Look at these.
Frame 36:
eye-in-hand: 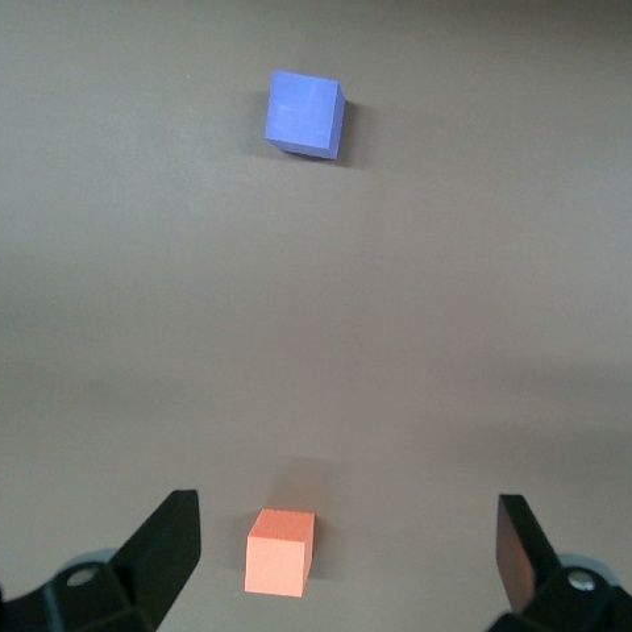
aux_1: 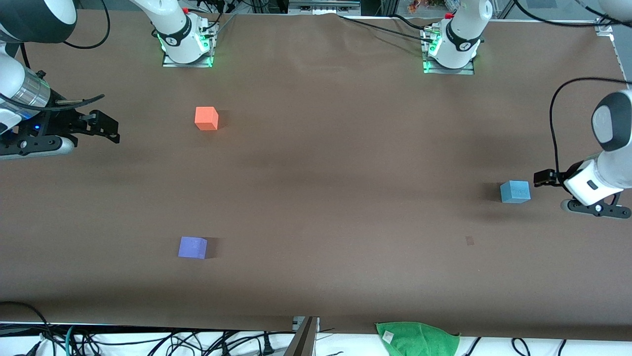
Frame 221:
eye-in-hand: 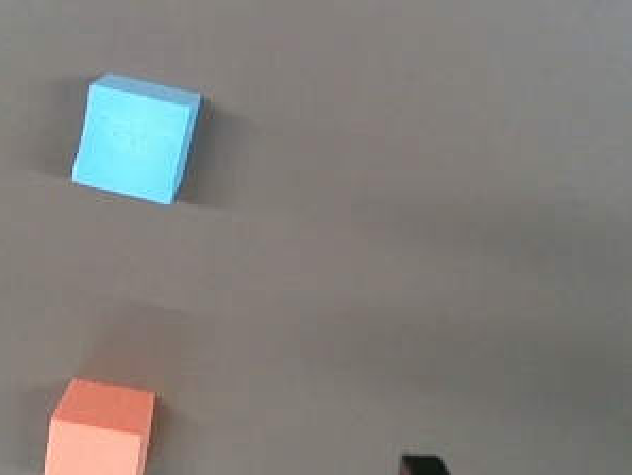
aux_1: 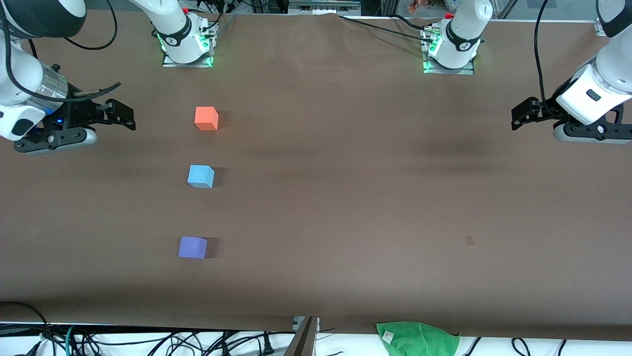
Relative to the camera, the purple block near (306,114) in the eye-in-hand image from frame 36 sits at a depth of 45.8 cm.
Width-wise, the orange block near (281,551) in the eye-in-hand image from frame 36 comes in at 7.0 cm.
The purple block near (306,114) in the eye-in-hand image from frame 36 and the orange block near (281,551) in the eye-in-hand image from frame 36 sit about 43.1 cm from each other.
